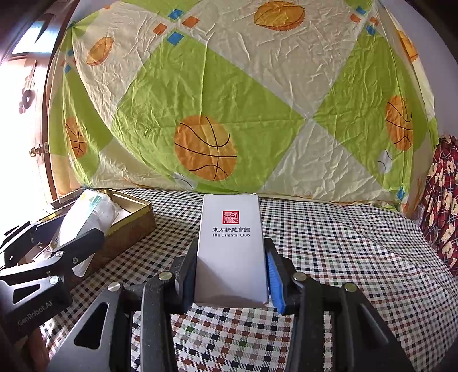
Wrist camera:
I'm about to grab the white Oriental Club box. How wide is it?
a) 20 mm
b) 39 mm
Answer: b)
Which of the basketball-print sheet seen at column 301, row 98 and the white Oriental Club box is at the greater distance from the camera?
a) the white Oriental Club box
b) the basketball-print sheet
Answer: b)
Where along the depth axis is the checked cloth seen at column 374, row 248, counting from the camera?
a) 135 mm
b) 236 mm
Answer: b)
